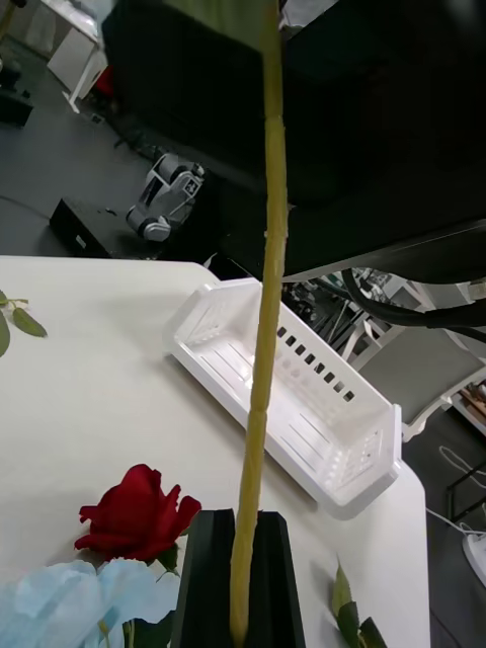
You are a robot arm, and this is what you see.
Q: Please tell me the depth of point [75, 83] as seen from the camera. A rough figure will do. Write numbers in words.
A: Four hundred ninety-five centimetres
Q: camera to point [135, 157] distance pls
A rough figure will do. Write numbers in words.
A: Four hundred seventy centimetres
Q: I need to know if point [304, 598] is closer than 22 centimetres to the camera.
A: No
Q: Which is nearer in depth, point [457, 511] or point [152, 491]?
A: Point [152, 491]
